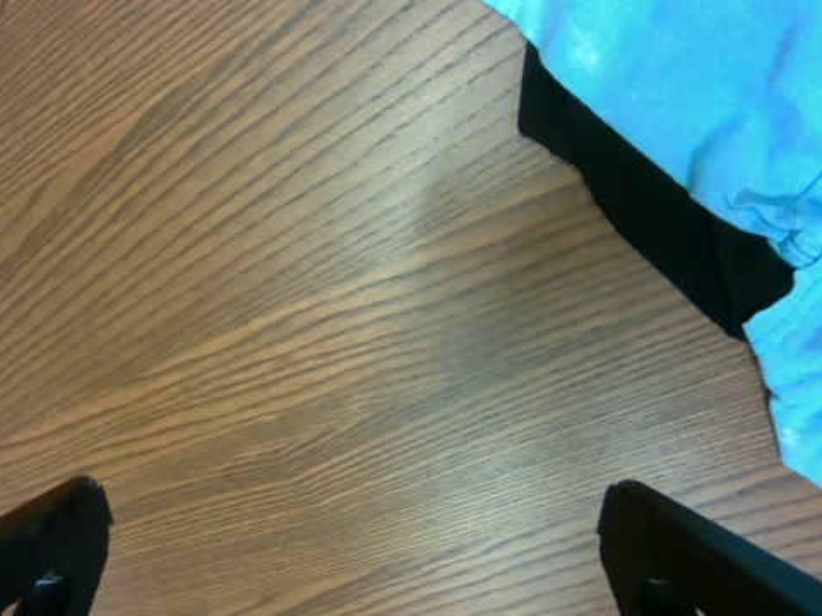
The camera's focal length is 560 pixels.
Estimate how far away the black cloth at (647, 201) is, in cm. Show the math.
Actual size: about 13.0 cm
Endpoints: (523, 95), (768, 305)
Size in pixels = sqrt((768 - 523)^2 + (305 - 95)^2) = 323 px
Distance = focal length * actual size / size in pixels = 560 * 13.0 / 323 = 22.5 cm
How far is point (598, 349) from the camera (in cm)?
25.7
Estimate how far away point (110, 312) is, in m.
0.320
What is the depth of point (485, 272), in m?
0.260
